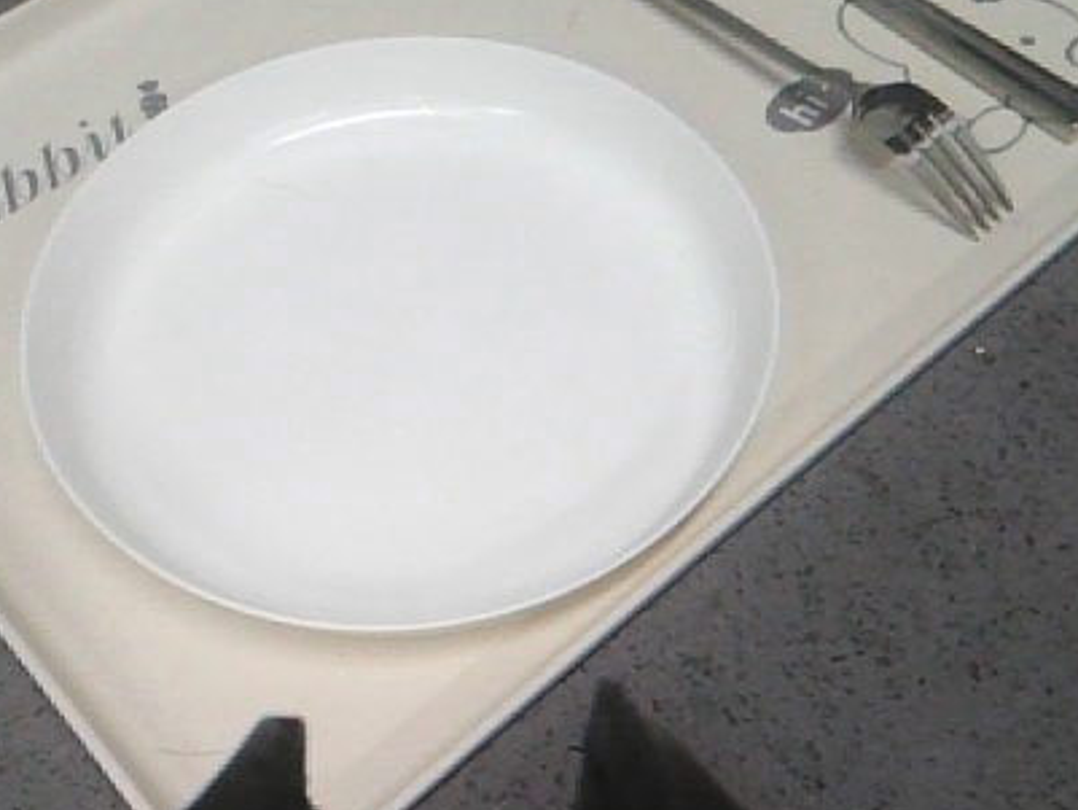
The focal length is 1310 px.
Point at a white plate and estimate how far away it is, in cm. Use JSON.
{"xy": [401, 326], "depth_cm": 34.1}
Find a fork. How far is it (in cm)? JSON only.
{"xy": [904, 117], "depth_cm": 35.0}
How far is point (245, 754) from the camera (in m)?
0.11
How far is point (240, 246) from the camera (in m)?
0.36
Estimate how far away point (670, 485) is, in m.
0.31
